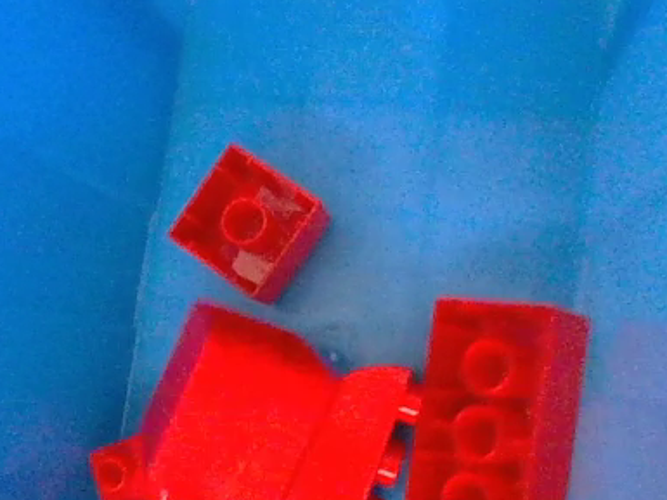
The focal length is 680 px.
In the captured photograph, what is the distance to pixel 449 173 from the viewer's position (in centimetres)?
20.0

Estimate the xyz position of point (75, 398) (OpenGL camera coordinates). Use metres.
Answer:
(-0.071, -0.041, -0.177)

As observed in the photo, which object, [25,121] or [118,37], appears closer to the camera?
[25,121]

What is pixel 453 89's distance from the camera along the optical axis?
8.03 inches

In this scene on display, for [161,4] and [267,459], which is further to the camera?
[161,4]

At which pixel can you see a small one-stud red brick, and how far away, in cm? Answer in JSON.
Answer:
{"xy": [248, 224], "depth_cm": 18.4}

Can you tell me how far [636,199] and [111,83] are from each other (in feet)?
0.438

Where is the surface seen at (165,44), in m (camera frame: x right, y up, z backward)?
(-0.053, 0.064, -0.210)

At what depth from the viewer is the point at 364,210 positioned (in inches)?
7.98

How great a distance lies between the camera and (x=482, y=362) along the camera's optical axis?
16.2 centimetres

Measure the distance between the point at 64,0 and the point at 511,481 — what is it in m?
0.154

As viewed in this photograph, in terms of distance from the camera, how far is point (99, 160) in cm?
18.1

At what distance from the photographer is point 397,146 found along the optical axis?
0.670ft

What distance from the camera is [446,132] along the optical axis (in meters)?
0.202

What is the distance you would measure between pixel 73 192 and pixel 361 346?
90 mm

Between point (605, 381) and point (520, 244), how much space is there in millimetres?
50

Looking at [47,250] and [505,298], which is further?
[505,298]

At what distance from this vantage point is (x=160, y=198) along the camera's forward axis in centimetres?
21.5
